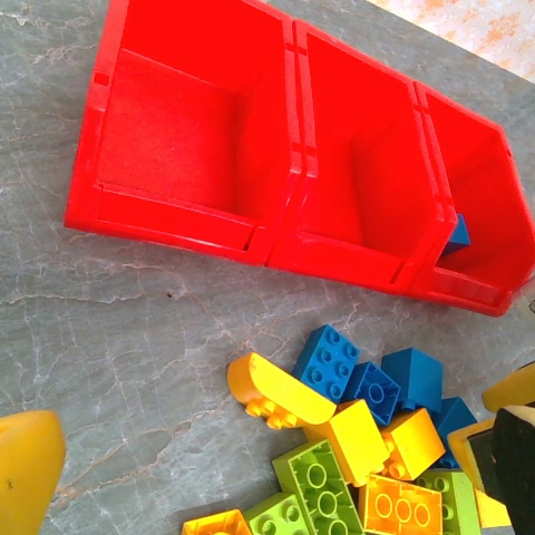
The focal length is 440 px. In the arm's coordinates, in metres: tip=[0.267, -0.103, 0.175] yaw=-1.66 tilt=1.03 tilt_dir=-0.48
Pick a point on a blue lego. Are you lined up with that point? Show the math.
Blue lego: pixel (324, 365)
Where the gripper would land, going straight down: (106, 464)
Error right in the image ≈ 0.125 m
Error up in the image ≈ 0.062 m
Image right, in the arm's axes = (cos(yaw), sin(yaw)) = (cos(-1.66), sin(-1.66)) = (-0.089, -0.996)
Image up, in the arm's axes = (-sin(yaw), cos(yaw)) = (0.996, -0.089)
Move = error right × image right + error up × image up = 0.125 × (-0.089, -0.996) + 0.062 × (0.996, -0.089) = (0.051, -0.130) m
New position = tip + move = (0.267, -0.103) + (0.051, -0.130) = (0.318, -0.233) m
Length of the move = √(0.051² + (-0.130)²) = 0.140 m
Lined up (within 0.02 m)? 0.140 ≥ 0.02, so no
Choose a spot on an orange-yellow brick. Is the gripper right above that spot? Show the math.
Orange-yellow brick: pixel (411, 439)
Where the gripper would land, going straight down: (106, 464)
Error right in the image ≈ 0.183 m
Error up in the image ≈ 0.017 m
Image right, in the arm's axes = (cos(yaw), sin(yaw)) = (cos(-1.66), sin(-1.66)) = (-0.089, -0.996)
Image up, in the arm's axes = (-sin(yaw), cos(yaw)) = (0.996, -0.089)
Move = error right × image right + error up × image up = 0.183 × (-0.089, -0.996) + 0.017 × (0.996, -0.089) = (0.001, -0.184) m
New position = tip + move = (0.267, -0.103) + (0.001, -0.184) = (0.268, -0.287) m
Length of the move = √(0.001² + (-0.184)²) = 0.184 m
Lined up (within 0.02 m)? 0.184 ≥ 0.02, so no
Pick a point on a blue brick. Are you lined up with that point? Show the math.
Blue brick: pixel (409, 367)
Where the gripper would land, going straight down: (106, 464)
Error right in the image ≈ 0.191 m
Error up in the image ≈ 0.065 m
Image right, in the arm's axes = (cos(yaw), sin(yaw)) = (cos(-1.66), sin(-1.66)) = (-0.089, -0.996)
Image up, in the arm's axes = (-sin(yaw), cos(yaw)) = (0.996, -0.089)
Move = error right × image right + error up × image up = 0.191 × (-0.089, -0.996) + 0.065 × (0.996, -0.089) = (0.048, -0.196) m
New position = tip + move = (0.267, -0.103) + (0.048, -0.196) = (0.315, -0.299) m
Length of the move = √(0.048² + (-0.196)²) = 0.202 m
Lined up (within 0.02 m)? 0.202 ≥ 0.02, so no
